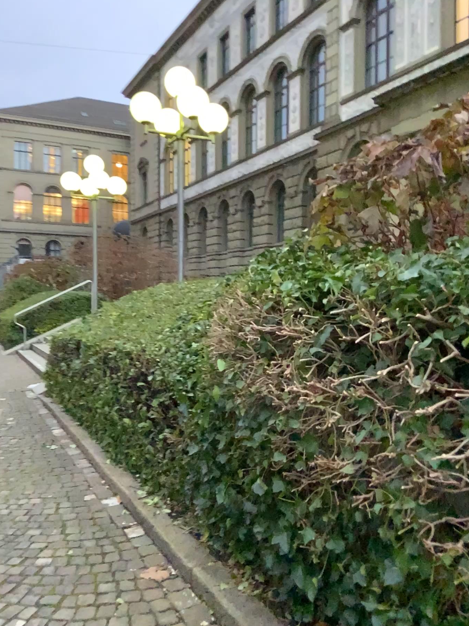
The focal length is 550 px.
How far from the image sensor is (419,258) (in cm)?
199

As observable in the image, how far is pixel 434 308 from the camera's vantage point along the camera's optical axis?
184 centimetres

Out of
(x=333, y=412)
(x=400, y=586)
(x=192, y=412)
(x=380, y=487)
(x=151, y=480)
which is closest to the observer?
(x=400, y=586)

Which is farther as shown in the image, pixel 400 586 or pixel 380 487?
pixel 380 487

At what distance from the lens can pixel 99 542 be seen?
3233mm

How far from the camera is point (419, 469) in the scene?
1.72 m

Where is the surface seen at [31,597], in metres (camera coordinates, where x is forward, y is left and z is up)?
(2.67, 0.97, -1.36)

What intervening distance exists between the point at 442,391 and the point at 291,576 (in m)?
1.06

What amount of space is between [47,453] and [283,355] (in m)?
3.10

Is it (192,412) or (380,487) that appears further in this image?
(192,412)

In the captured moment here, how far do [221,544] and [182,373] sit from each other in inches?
50.2

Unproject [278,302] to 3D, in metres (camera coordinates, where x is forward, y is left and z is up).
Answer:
(2.67, -0.21, 0.05)

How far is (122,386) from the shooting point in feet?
15.2

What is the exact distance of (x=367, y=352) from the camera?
2.12 m

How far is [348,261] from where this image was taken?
2418 millimetres

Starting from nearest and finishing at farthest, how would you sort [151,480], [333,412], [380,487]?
[380,487], [333,412], [151,480]

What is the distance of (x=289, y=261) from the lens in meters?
2.88

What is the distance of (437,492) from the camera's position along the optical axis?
5.46 feet

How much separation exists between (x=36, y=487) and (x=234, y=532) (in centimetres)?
205

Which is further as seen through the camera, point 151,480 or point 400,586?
point 151,480

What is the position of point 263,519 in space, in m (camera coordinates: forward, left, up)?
(2.41, -0.12, -0.89)

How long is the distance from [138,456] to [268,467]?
195cm

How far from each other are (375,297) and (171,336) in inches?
99.9
